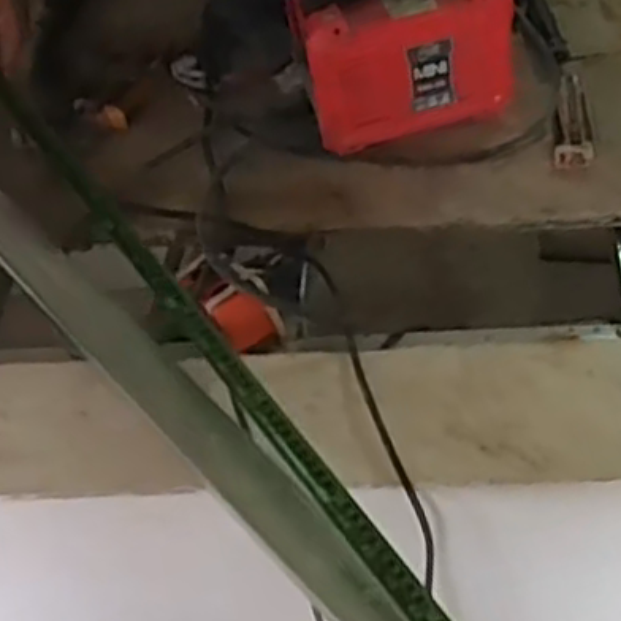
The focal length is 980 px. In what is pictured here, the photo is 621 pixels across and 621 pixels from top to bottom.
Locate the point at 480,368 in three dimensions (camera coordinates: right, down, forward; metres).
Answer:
(0.147, 0.050, 0.841)

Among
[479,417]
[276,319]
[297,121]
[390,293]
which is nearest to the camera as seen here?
[479,417]

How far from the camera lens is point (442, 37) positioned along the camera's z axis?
0.939 m

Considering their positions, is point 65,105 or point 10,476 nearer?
point 10,476

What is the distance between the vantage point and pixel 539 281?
73.49 inches

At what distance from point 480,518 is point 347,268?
102.8cm

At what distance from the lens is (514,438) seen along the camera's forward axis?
2.615ft

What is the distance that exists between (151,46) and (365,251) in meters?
0.728

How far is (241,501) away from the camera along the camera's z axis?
764mm

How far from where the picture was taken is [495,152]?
100.1cm

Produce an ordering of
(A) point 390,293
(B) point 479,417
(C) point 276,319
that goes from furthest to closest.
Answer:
(A) point 390,293
(C) point 276,319
(B) point 479,417

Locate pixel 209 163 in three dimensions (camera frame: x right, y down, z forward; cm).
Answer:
(-10.3, -15.1, 101.1)

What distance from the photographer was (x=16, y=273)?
0.949 metres

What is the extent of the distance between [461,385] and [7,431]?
39.9cm

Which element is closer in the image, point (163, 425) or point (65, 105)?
point (163, 425)

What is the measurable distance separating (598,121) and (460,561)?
48.0 centimetres

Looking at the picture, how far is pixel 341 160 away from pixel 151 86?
0.818 feet

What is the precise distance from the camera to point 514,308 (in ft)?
6.118

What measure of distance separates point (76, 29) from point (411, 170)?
0.480m

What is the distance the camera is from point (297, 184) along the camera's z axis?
0.993m

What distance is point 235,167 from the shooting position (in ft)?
3.221

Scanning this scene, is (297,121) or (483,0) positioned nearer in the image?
(483,0)

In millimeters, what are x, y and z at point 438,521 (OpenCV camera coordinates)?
(110, 181, 844)
